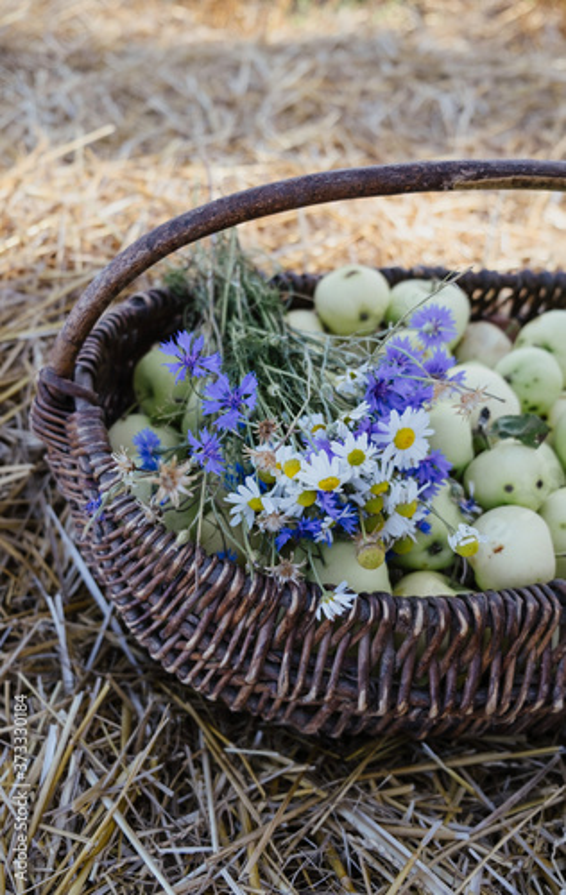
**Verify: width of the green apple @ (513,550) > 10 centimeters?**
no

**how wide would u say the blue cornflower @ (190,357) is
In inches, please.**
Probably around 1.7 inches.

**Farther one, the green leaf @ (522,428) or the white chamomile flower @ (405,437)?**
I think the green leaf.

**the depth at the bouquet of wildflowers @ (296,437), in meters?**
The camera is 0.857 meters from the bouquet of wildflowers @ (296,437).

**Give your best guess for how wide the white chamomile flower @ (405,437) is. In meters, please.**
Probably around 0.041 meters.

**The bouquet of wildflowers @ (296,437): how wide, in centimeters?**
22.5 centimeters or so.

